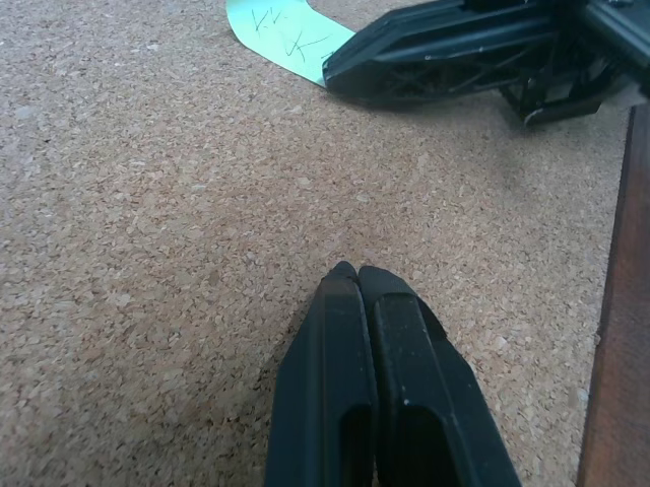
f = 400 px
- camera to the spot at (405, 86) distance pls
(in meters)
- Around 0.144 m.
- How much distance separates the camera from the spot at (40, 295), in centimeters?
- The depth is 9.0 cm.
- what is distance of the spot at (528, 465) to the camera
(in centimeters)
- The depth is 9.0 cm.
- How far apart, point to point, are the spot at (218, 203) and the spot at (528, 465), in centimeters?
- My estimate is 10.2 cm.
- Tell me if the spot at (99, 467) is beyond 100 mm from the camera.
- no
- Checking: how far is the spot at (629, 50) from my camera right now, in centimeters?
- The depth is 11.2 cm.
